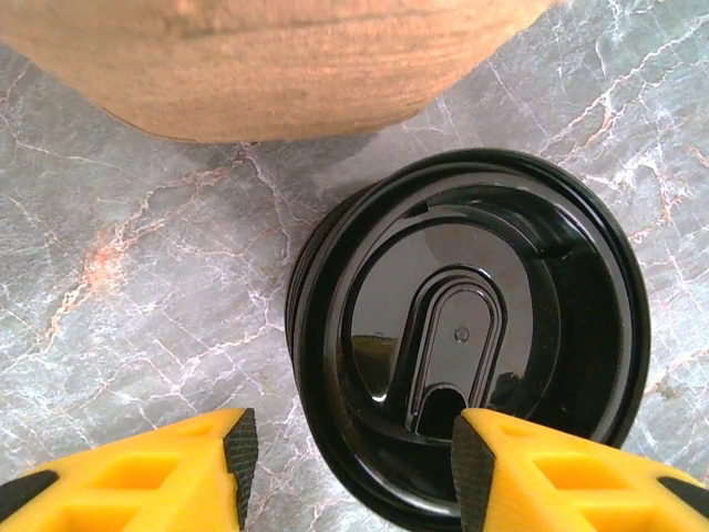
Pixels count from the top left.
> Depth estimate for the point at [470, 466], please. (in centimeters) Format: JSON
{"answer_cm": 8.1}
> From this vantage point, how far off is the top lid at pixel [476, 333] (centimeters)? Format: JSON
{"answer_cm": 11.6}
> In three-dimensional space, how far apart are the point at [258, 477] and the top lid at pixel [476, 333] (centimeters)? Format: JSON
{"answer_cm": 10.5}
> What's the distance to the point at [586, 324] from the camera position (centimeters)? Format: JSON
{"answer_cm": 11.5}
> What distance separates the point at [33, 101] from the camera (centimeters)? Format: JSON
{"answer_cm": 13.6}
